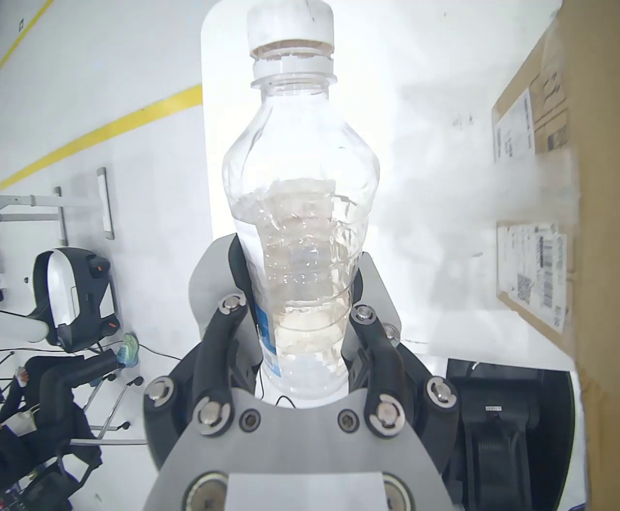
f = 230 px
what depth is point (69, 419) at
Give it in millimeters. No need to be exact.
1180mm

i need the depth for point (455, 97)
Give it in millimeters. No need to be exact.
272mm

Estimate the distance from the camera to point (450, 112). Give it in millimeters. No need to be exact.
277mm

Could you estimate how far point (91, 418) is from the camera? Give it in millimeters. No need to be exact.
1933mm

